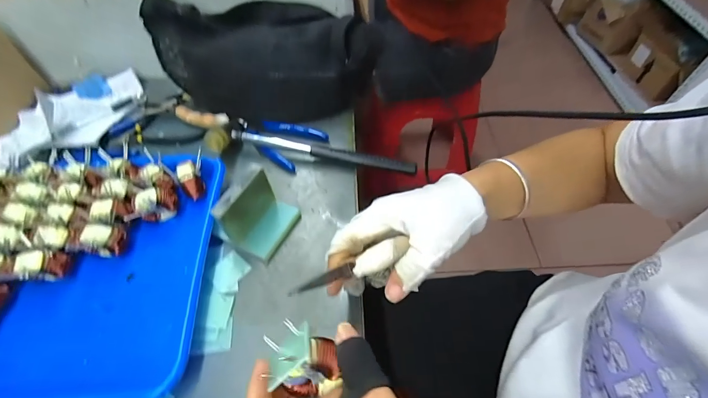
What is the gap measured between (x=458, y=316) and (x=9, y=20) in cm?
75.7

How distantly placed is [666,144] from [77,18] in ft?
2.20

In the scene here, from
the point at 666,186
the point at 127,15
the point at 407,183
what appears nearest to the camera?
the point at 666,186

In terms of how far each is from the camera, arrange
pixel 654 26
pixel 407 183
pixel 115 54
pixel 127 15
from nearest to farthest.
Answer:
pixel 127 15, pixel 115 54, pixel 407 183, pixel 654 26

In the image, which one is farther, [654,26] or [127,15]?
[654,26]

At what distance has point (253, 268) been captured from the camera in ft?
1.10

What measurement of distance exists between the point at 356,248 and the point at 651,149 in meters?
0.25

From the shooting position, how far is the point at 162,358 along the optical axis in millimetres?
277

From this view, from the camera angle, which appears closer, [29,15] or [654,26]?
[29,15]

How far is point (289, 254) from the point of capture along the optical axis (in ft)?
1.12

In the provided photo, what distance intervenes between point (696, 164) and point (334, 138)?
33.3cm

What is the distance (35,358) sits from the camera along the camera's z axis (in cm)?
28.2

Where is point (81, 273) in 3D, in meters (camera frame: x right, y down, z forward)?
(-0.273, 0.074, 0.336)

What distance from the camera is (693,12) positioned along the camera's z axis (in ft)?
4.60

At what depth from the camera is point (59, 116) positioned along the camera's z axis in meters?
0.47

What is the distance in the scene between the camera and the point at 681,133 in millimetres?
235

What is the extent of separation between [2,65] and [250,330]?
490mm

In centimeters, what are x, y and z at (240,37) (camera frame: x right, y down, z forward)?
(-13.7, -19.4, 40.4)

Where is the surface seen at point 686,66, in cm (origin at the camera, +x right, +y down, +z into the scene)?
(136.6, -54.2, 137.6)

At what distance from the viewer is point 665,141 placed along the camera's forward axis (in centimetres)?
25.2

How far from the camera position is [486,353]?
453 millimetres

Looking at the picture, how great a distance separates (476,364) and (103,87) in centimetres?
66.6

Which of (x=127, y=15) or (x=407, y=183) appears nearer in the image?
(x=127, y=15)
